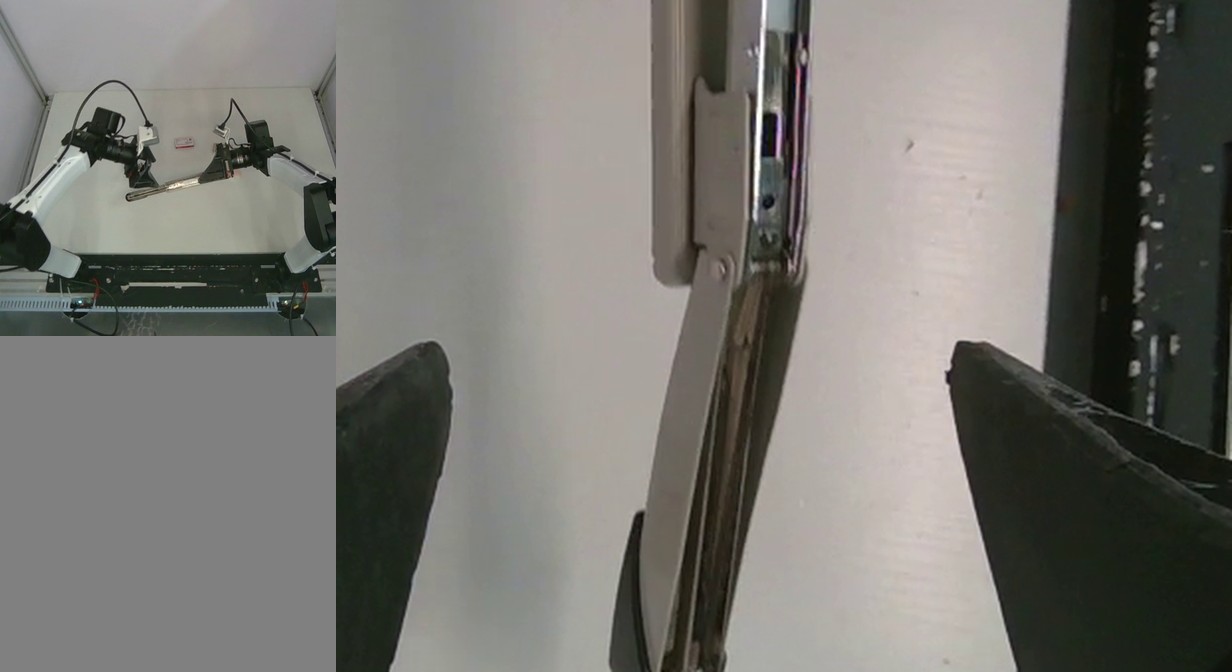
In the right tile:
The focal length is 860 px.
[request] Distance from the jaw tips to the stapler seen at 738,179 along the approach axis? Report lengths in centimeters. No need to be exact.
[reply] About 6 centimeters along the axis.
